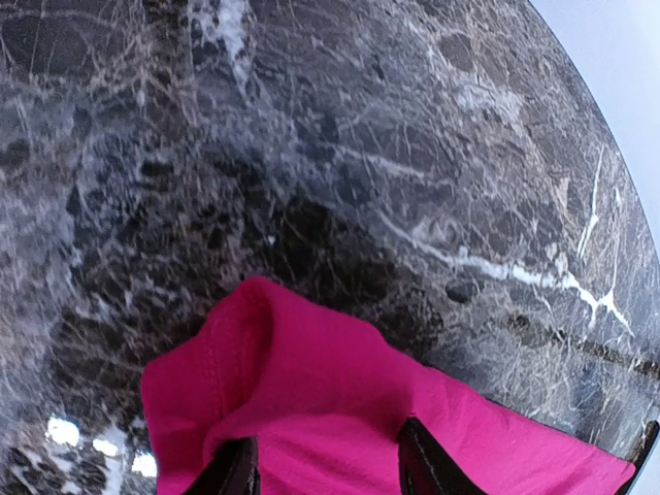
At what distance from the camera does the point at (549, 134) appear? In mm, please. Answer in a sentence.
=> I'd estimate 131 millimeters.
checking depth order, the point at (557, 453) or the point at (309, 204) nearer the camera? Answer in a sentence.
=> The point at (309, 204) is closest.
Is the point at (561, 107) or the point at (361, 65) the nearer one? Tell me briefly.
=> Closer: the point at (361, 65)
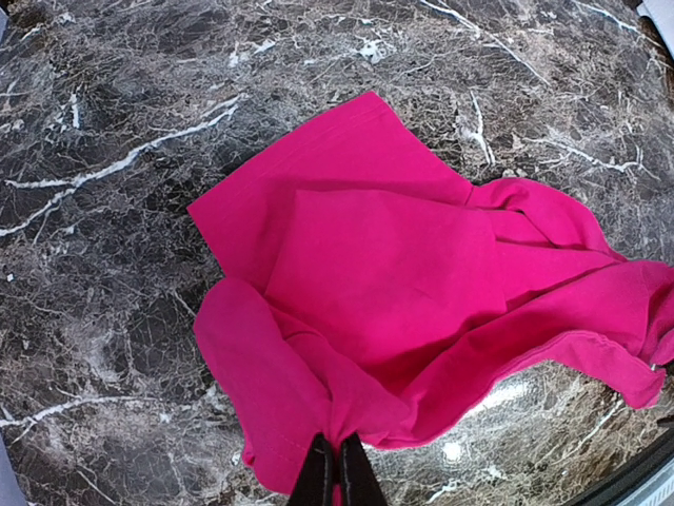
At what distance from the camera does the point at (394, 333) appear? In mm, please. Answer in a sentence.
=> I'd estimate 215 millimeters.
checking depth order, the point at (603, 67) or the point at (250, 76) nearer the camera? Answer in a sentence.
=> The point at (250, 76) is closest.
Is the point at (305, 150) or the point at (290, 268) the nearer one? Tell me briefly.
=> Closer: the point at (290, 268)
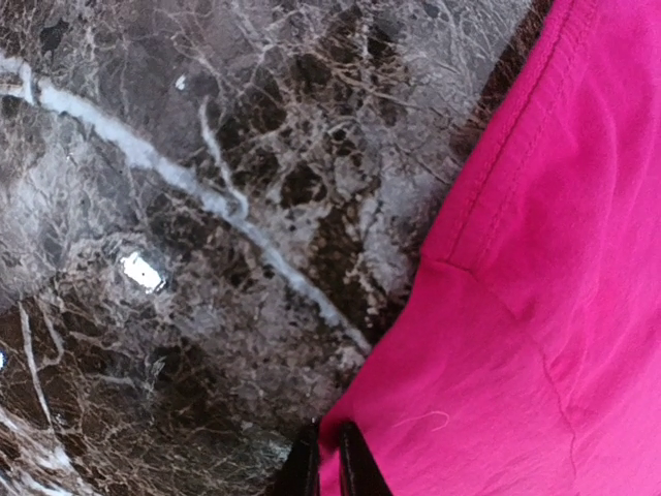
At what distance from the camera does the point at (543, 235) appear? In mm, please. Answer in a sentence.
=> I'd estimate 75 millimeters.
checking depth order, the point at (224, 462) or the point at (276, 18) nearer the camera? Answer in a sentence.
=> The point at (276, 18) is closest.
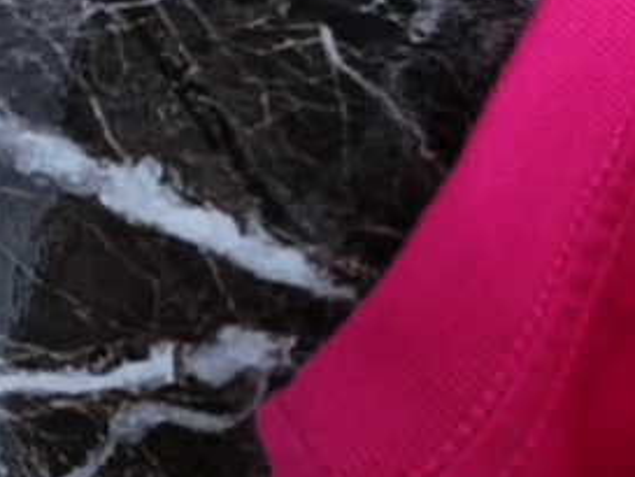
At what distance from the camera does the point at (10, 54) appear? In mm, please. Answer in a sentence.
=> I'd estimate 86 millimeters.
